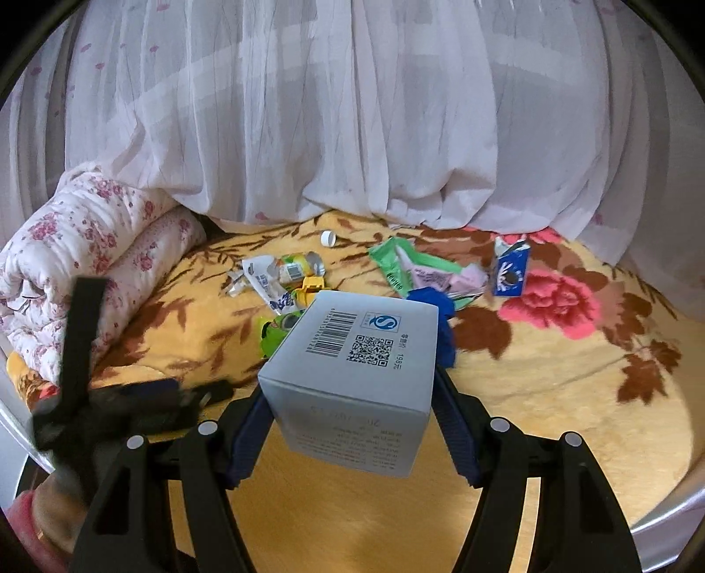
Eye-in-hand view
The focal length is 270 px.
**Question:** What is the distance between the camera and pixel (x=335, y=284) (cm)?
**Answer:** Roughly 42.6 cm.

**Question:** Is pixel (x=547, y=448) further back in the scene than pixel (x=428, y=170)? Write 1 for yes and 0 for no.
**Answer:** 0

**Question:** I need to know: is pixel (x=525, y=303) nearer the camera than pixel (x=206, y=284) is? Write 1 for yes and 0 for no.
**Answer:** 1

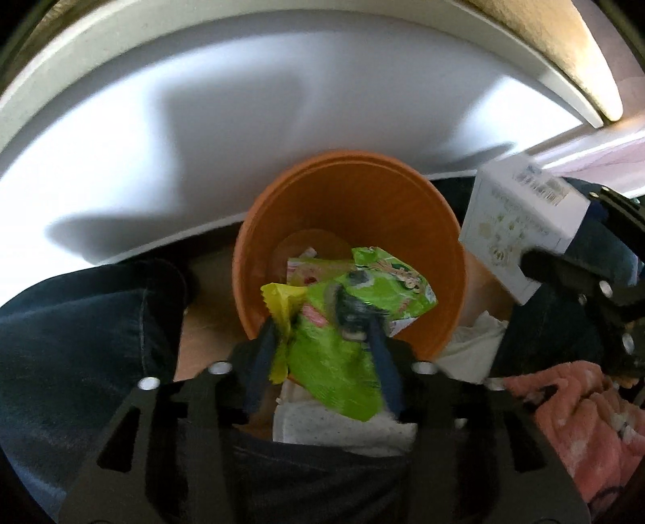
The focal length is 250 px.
**Question:** What is the distance between the camera and pixel (x=192, y=213) (cm)?
**Answer:** Roughly 28.2 cm.

**Question:** Is pixel (x=491, y=213) further back in the scene than pixel (x=501, y=138)? Write 1 for yes and 0 for no.
**Answer:** 0

**Question:** I need to know: is pixel (x=249, y=357) nearer the camera than pixel (x=333, y=73) is? Write 1 for yes and 0 for no.
**Answer:** 1

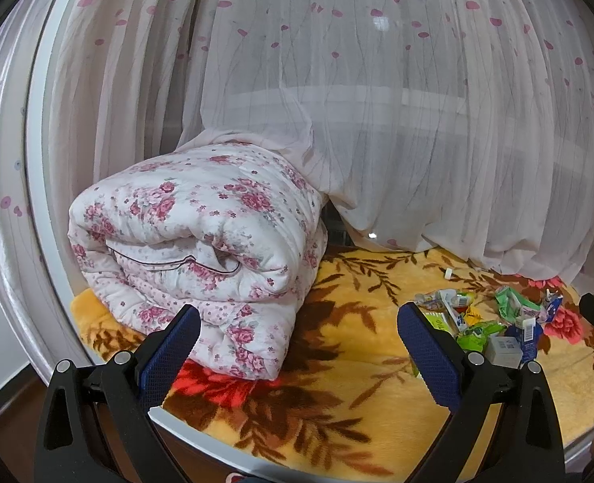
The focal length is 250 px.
**Question:** What is the distance between the camera and pixel (x=244, y=286) (cm)?
**Answer:** Roughly 35.4 cm.

**Question:** Is pixel (x=292, y=168) further back in the scene than pixel (x=426, y=194)? Write 1 for yes and 0 for no.
**Answer:** 0

**Question:** I need to know: is pixel (x=345, y=286) nearer the camera than pixel (x=276, y=204) is? Write 1 for yes and 0 for no.
**Answer:** 0

